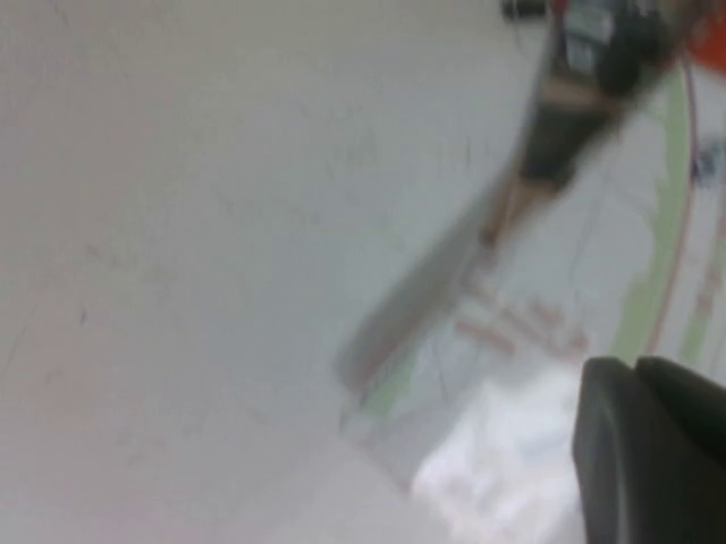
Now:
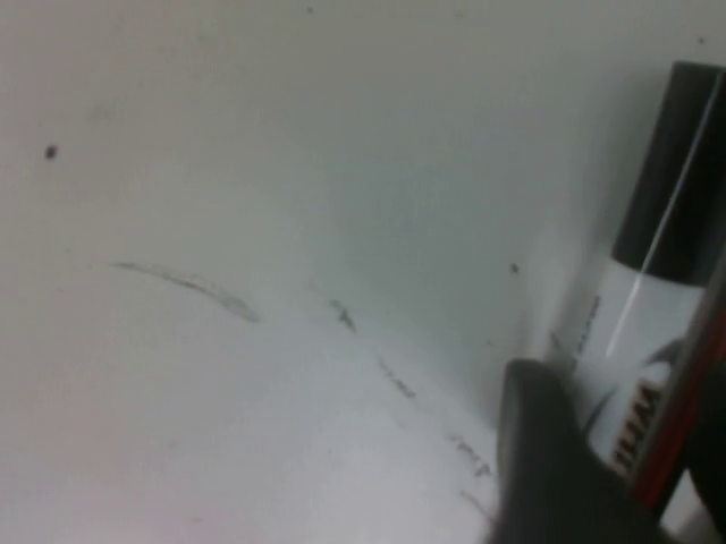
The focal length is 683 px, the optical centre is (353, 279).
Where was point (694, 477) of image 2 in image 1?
on the gripper
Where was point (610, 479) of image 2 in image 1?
on the gripper
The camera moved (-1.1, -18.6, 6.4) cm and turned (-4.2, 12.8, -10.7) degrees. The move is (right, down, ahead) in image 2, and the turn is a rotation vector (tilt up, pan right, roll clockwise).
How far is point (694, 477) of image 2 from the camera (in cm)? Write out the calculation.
In image 1: it moves with the camera, so can't triangulate
Depth ≈ 11.7 cm
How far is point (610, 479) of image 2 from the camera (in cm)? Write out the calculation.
In image 1: it moves with the camera, so can't triangulate
Depth ≈ 7.7 cm
